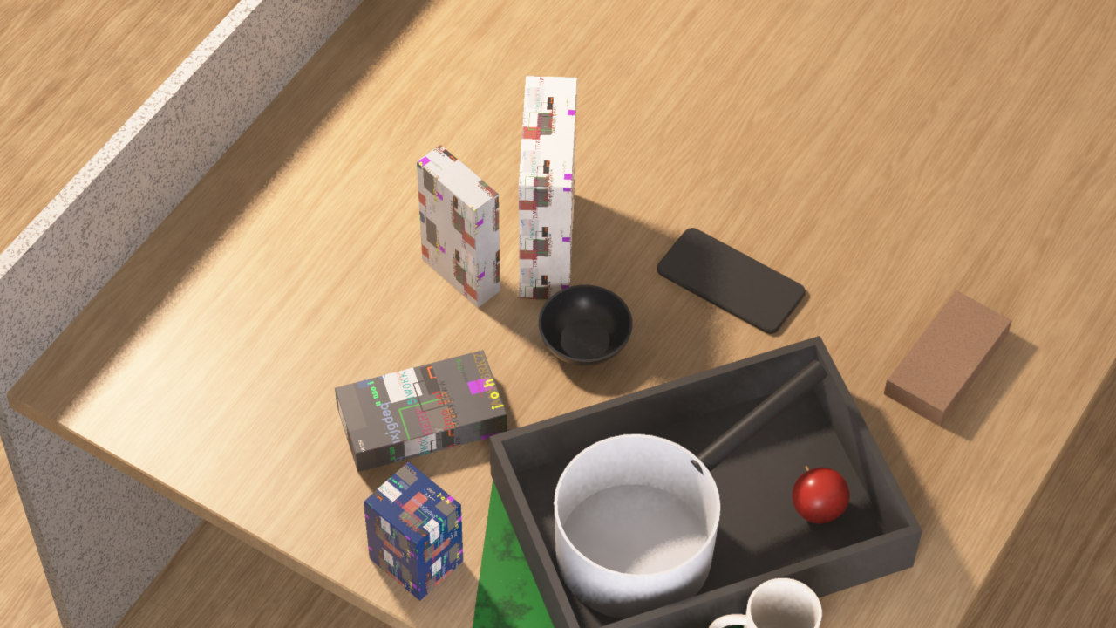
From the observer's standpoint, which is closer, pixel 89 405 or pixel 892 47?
pixel 89 405

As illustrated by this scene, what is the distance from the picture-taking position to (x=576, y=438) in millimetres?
2639

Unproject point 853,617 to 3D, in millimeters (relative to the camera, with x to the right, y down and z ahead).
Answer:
(307, 315, 2557)

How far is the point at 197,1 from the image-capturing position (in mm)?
3886

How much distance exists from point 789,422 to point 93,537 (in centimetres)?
92.6

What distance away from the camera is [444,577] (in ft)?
8.450

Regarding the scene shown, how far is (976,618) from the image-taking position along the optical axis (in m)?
3.264

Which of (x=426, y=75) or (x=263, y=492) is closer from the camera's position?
(x=263, y=492)

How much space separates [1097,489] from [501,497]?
1102 millimetres

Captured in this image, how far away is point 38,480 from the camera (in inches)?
112.86

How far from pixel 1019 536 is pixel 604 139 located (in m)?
0.870

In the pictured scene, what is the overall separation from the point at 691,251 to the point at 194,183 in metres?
0.586

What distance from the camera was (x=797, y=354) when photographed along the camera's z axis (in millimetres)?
2666

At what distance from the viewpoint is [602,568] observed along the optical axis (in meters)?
2.475

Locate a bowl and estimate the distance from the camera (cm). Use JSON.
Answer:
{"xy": [585, 324], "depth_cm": 276.3}

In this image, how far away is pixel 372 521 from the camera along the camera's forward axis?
2.512 m

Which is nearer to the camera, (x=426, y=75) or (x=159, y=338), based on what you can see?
(x=159, y=338)

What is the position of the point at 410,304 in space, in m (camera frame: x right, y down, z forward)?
(-0.167, -0.010, 2.781)
